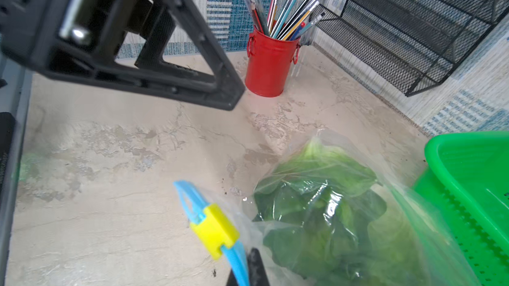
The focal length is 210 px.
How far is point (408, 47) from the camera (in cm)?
48.4
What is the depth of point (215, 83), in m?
0.114
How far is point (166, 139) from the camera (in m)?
0.333
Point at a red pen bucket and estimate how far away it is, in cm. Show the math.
Pixel: (271, 53)
Edge pixels: (262, 96), (275, 39)
Apparent span = sqrt((275 - 262)**2 + (96 - 39)**2) = 58 px
Physical span ~ 11.0 cm
Distance from the camera = focal length * physical span / apparent span = 210 * 11.0 / 58 = 39.8 cm
